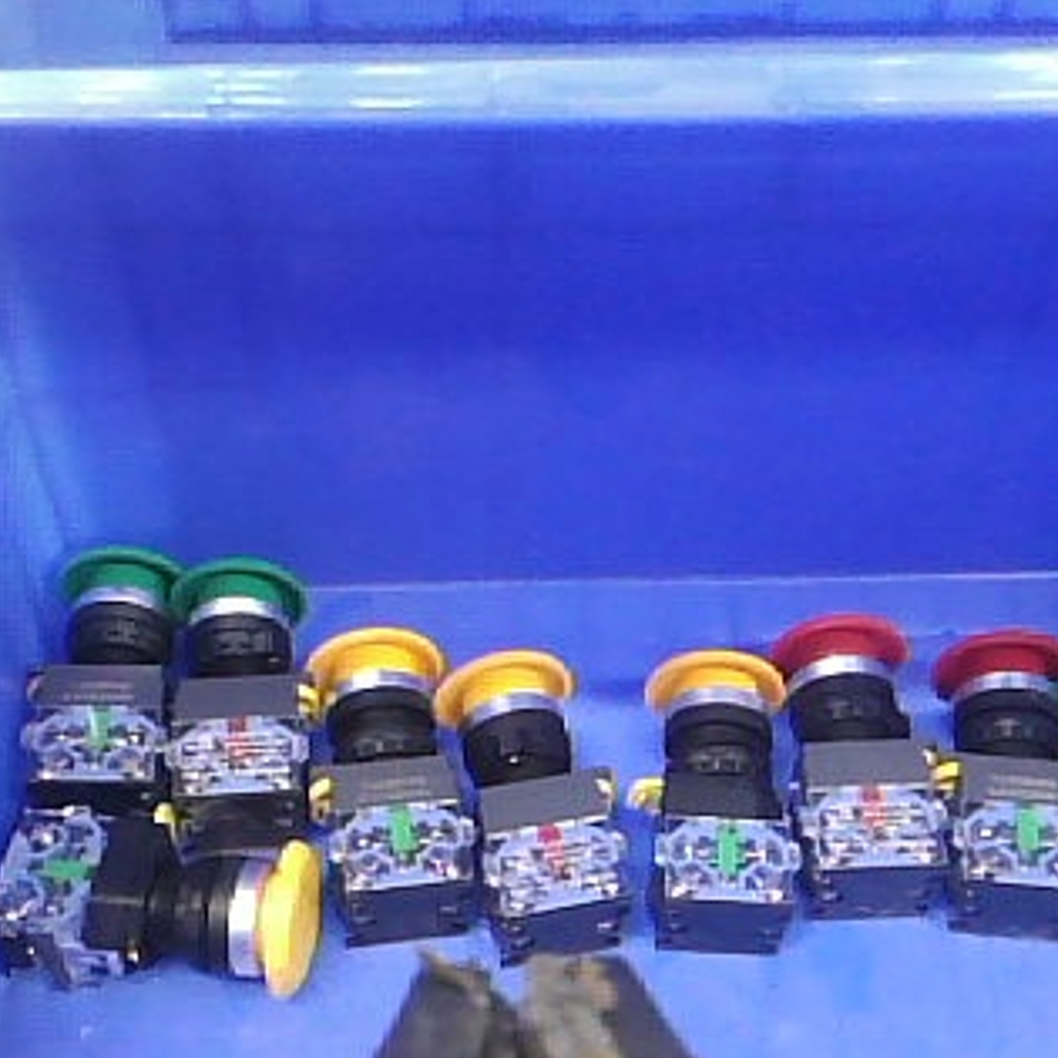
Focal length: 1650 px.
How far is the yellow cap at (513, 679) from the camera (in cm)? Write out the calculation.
Real span ~ 3.5 cm
Edge pixels: (439, 699), (566, 665)
Span in pixels = sqrt((566 - 439)**2 + (699 - 665)**2) = 131 px
Distance from the camera = focal length * real span / span in pixels = 1650 * 3.5 / 131 = 44.1 cm
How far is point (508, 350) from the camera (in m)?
0.427
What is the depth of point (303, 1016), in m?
0.408
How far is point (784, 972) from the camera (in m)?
0.424
